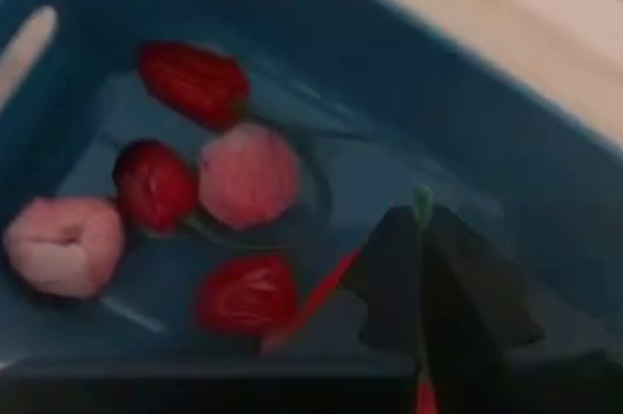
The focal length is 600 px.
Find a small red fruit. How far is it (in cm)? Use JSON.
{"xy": [153, 177], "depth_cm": 14.9}
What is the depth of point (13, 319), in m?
0.137
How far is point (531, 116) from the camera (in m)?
0.137
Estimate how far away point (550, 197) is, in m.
0.165
